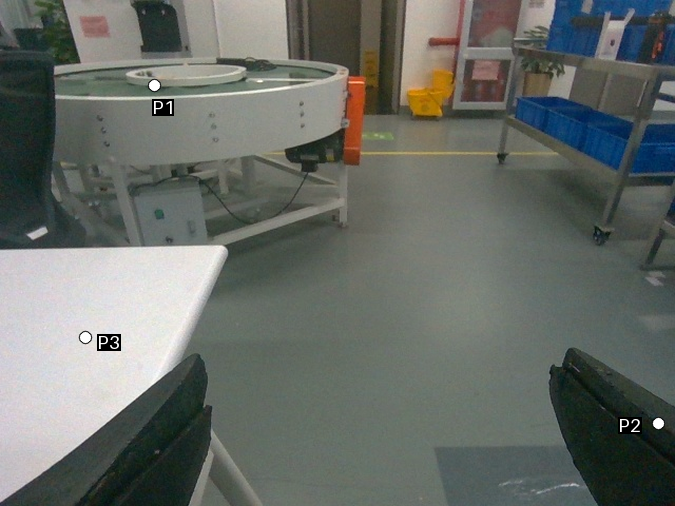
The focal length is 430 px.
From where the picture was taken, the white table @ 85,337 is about 50.2 centimetres away.
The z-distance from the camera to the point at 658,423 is 7.2 centimetres.
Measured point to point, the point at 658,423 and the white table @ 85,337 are 56.6 centimetres apart.
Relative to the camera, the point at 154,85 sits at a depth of 199.8 centimetres.
